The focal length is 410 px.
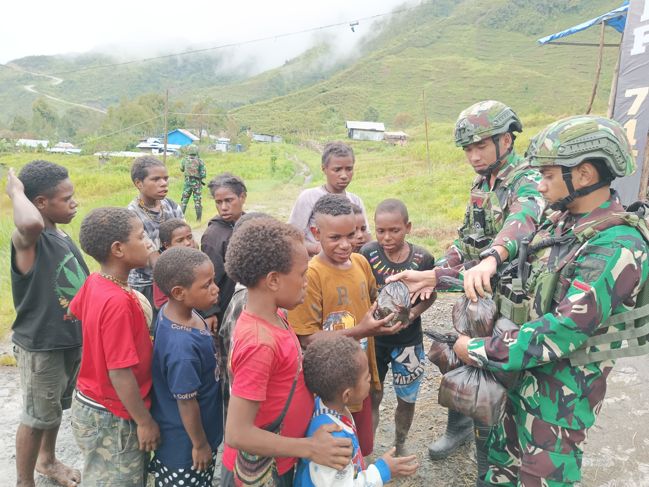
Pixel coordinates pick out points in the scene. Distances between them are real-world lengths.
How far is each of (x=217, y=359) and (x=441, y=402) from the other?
4.09 ft

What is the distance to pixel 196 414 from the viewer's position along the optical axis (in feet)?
6.73

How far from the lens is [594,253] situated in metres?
1.83

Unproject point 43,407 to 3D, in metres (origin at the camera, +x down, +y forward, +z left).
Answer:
(1.07, 2.65, 1.82)

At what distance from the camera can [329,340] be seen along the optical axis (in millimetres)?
1893

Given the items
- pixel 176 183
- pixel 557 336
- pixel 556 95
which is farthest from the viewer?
pixel 556 95

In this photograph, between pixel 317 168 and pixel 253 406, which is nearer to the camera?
pixel 253 406

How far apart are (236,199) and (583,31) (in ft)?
254

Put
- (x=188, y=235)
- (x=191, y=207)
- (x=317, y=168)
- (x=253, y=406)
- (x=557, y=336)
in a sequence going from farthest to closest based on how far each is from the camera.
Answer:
(x=317, y=168), (x=191, y=207), (x=188, y=235), (x=557, y=336), (x=253, y=406)

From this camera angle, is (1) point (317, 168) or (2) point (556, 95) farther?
(2) point (556, 95)

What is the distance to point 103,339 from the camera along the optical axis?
2.03m

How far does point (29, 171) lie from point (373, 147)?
39.0 m

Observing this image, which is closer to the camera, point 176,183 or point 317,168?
point 176,183

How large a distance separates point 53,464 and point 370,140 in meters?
49.9

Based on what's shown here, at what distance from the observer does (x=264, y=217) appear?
2137mm

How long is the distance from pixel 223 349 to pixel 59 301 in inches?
43.8

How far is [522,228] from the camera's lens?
2471 millimetres

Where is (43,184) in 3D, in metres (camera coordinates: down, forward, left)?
(-0.39, 2.74, 1.88)

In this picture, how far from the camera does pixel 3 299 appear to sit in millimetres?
6137

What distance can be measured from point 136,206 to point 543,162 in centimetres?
344

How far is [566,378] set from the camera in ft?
6.51

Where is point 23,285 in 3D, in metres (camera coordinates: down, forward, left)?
(0.27, 2.62, 1.93)

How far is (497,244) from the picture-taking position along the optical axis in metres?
2.44
